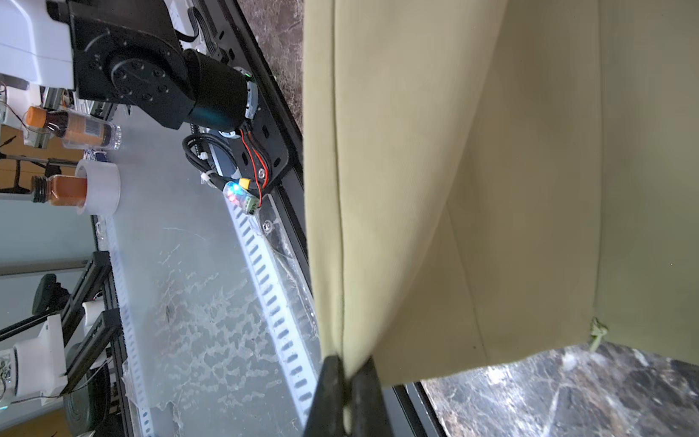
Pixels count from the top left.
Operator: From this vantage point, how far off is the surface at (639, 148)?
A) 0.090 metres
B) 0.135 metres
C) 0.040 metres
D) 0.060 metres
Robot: B
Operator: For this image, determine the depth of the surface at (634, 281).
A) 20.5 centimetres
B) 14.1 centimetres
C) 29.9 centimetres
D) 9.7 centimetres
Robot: B
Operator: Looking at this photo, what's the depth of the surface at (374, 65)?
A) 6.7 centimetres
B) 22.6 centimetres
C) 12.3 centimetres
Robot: A
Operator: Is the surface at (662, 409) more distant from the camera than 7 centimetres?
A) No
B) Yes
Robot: B
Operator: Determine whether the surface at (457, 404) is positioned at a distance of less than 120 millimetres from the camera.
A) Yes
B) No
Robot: B
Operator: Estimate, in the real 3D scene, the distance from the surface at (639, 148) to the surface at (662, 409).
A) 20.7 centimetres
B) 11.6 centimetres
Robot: B
